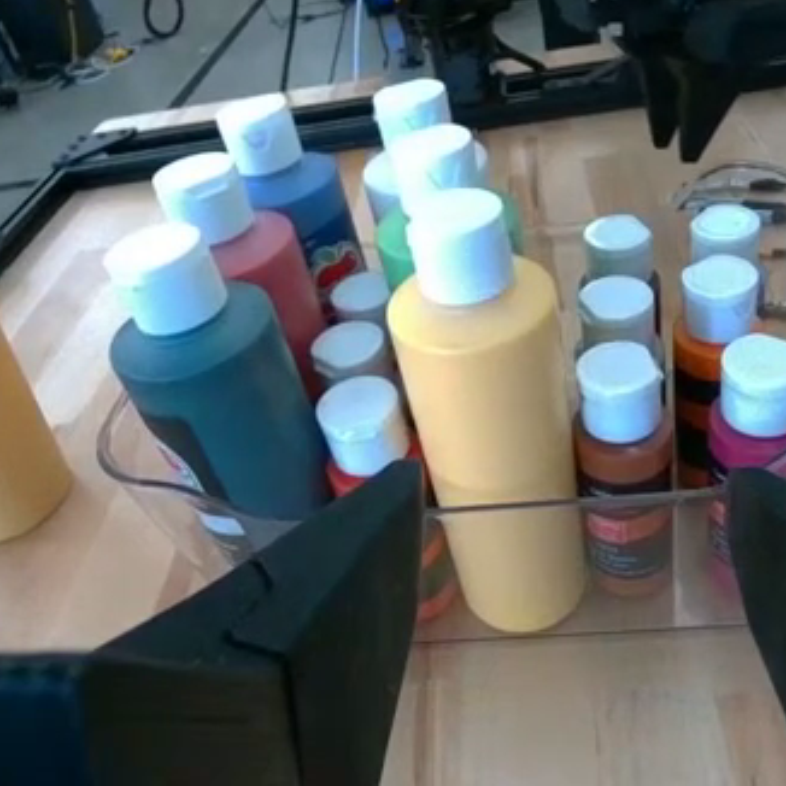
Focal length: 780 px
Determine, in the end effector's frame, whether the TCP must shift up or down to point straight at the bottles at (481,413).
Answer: down
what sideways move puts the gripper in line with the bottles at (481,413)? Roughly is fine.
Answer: 2 cm left
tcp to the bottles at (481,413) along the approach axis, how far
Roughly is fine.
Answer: 10 cm
